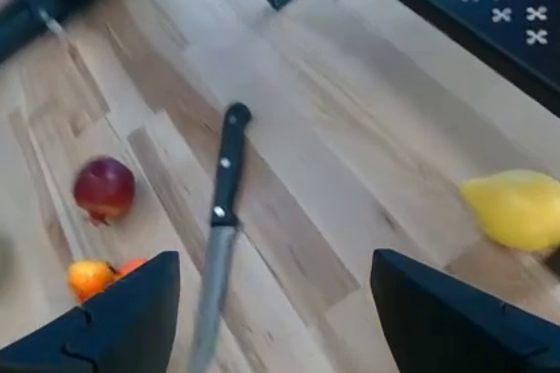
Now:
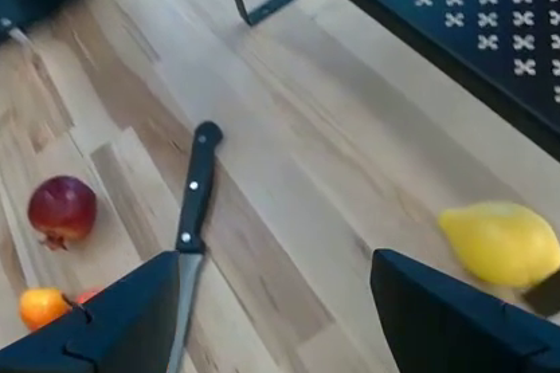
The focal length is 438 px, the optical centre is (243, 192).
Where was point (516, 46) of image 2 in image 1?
[529, 17]
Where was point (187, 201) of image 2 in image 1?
[219, 178]
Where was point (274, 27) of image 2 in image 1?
[299, 9]
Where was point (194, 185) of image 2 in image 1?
[225, 164]
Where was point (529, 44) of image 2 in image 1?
[542, 15]
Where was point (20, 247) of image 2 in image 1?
[66, 224]
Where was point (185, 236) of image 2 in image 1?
[218, 210]
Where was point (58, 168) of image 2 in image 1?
[97, 150]
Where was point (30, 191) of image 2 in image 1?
[72, 172]
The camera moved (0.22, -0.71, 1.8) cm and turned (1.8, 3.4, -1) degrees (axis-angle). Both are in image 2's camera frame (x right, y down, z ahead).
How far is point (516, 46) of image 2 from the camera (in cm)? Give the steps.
In image 1: (529, 17)
Lens distortion: small
With the camera's turn undone = (529, 17) rotated by (-1.8, -3.4, 1) degrees = (493, 43)
Disparity in x = 493 - 516 = -23 px
Pixels from centre = 493 - 243 = 250 px
Depth = (focal length * move right - pixels from centre * move ahead) / disparity = (438 * 0.22 - 250 * 1.8) / (-23) = (96.36 - 450) / (-23) = -353.64 / (-23) = 15.4 cm
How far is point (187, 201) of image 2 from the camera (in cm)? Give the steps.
In image 1: (219, 178)
Lens distortion: small
With the camera's turn undone = (219, 178) rotated by (-1.8, -3.4, 1) degrees = (193, 191)
Disparity in y = 191 - 201 = -10 px
Pixels from centre = 191 - 192 = -1 px
Depth = (focal length * move down - pixels from centre * move ahead) / disparity = (438 * (-0.71) - (-1) * 1.8) / (-10) = (-310.98 - (-1.8)) / (-10) = -309.18 / (-10) = 30.9 cm
